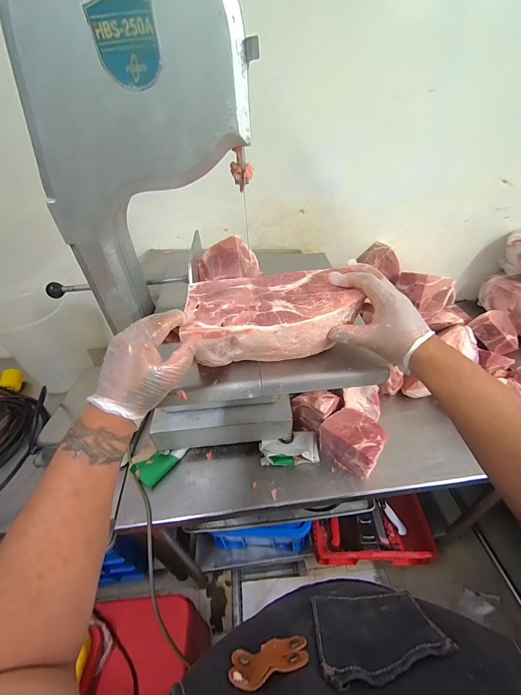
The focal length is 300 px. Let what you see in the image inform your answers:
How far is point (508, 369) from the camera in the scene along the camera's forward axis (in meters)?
0.862

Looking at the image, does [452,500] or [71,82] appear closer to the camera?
[71,82]

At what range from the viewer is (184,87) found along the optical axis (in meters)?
0.329

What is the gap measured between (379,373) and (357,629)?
29.0 cm

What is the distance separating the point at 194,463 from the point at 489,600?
1303 millimetres

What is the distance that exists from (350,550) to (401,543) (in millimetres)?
201

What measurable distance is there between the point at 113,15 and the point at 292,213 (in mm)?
630

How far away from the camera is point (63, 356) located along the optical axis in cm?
94.7

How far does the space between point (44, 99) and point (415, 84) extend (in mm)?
802

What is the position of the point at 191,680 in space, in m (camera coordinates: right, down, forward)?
(-0.056, 0.270, 0.239)

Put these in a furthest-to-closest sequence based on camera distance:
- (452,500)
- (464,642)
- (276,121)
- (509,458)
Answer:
(452,500), (276,121), (509,458), (464,642)

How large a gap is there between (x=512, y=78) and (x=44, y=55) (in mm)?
1001

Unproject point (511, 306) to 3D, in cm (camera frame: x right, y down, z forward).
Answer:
(80.1, -13.2, 94.2)

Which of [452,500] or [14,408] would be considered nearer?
[14,408]

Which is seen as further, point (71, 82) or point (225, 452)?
point (225, 452)

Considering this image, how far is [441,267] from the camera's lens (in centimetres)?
100.9

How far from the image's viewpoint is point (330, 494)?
669 millimetres

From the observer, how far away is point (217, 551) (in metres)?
1.128

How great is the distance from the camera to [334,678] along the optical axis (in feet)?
0.742

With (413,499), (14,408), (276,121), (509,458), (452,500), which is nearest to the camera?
(509,458)

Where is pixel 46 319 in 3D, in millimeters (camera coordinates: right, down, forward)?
(-646, -83, 892)

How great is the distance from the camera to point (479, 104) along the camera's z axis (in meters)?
0.750

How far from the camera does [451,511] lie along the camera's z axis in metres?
1.415
